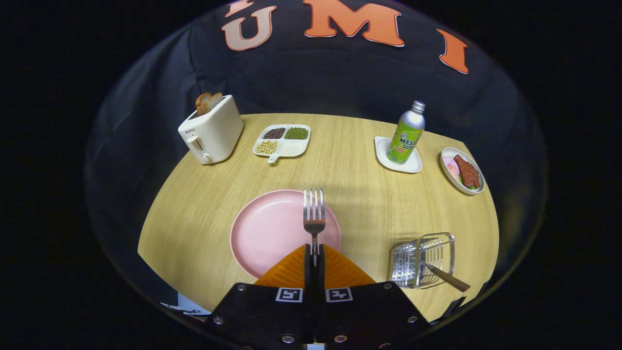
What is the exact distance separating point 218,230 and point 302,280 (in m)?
0.28

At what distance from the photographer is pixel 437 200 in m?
0.30

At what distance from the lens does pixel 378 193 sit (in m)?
0.33

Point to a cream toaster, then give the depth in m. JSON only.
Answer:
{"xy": [211, 131], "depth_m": 0.319}

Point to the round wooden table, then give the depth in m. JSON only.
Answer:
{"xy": [359, 185], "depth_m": 0.345}

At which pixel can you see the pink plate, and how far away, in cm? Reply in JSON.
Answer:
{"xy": [265, 234], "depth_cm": 27.3}

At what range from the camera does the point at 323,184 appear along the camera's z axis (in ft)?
1.14

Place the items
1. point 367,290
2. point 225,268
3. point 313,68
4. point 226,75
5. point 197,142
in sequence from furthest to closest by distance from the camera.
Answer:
1. point 226,75
2. point 313,68
3. point 197,142
4. point 225,268
5. point 367,290

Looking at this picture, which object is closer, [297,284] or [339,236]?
[297,284]

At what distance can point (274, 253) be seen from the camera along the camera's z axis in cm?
25.0

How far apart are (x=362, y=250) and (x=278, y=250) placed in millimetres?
151

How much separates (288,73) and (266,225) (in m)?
0.63

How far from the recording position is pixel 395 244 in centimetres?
25.2

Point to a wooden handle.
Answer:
(447,277)

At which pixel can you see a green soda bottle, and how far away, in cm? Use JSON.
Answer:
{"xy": [406, 133], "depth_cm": 29.1}

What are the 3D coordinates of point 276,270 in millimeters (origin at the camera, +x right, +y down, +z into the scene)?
(-27, 71, 92)

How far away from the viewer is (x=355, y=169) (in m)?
0.38

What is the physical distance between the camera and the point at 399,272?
7.71 inches

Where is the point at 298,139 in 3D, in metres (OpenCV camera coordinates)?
(-0.045, -0.133, 0.427)

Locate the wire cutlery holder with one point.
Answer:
(423, 259)

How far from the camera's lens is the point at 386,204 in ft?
1.02

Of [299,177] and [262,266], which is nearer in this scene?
[262,266]

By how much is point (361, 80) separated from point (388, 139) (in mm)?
286
